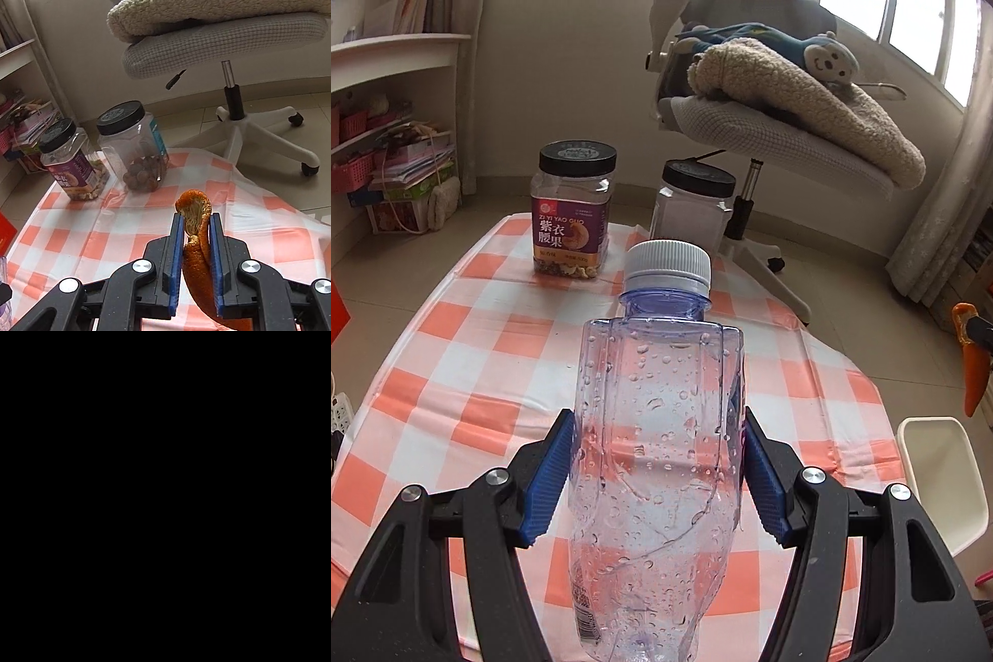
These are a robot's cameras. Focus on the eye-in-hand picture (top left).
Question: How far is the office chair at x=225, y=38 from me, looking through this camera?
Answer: ~37.4 cm.

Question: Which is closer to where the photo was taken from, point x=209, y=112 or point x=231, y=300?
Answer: Point x=231, y=300.

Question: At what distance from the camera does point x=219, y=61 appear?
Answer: ~41.7 cm.

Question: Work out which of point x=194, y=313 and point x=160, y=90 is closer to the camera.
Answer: Point x=194, y=313.

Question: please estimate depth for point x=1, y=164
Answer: ~131.6 cm.

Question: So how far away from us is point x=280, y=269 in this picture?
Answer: ~25.7 cm.

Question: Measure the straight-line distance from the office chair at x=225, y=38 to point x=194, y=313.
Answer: ~43.7 cm.

